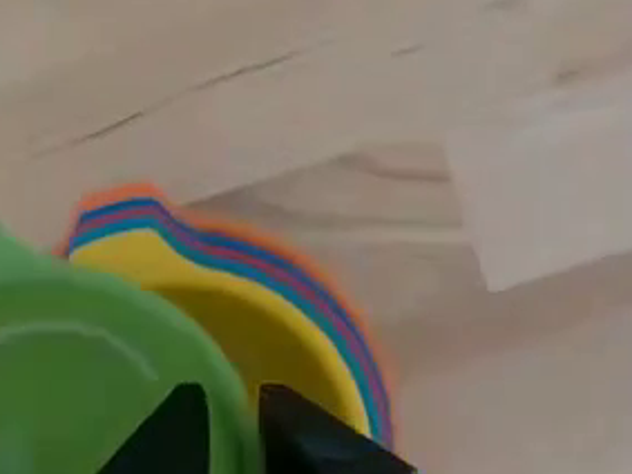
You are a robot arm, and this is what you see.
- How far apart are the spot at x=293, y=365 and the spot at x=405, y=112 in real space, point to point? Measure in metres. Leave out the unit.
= 0.096
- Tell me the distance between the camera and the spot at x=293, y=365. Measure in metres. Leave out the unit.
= 0.132
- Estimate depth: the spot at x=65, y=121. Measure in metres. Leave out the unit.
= 0.189
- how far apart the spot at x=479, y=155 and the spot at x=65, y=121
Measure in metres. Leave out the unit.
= 0.111
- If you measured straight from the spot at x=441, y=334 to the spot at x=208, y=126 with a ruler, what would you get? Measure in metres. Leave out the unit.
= 0.082
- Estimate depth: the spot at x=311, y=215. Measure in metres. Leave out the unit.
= 0.198
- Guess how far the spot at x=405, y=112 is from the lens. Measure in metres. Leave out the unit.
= 0.205
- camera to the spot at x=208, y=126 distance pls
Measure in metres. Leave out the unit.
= 0.196
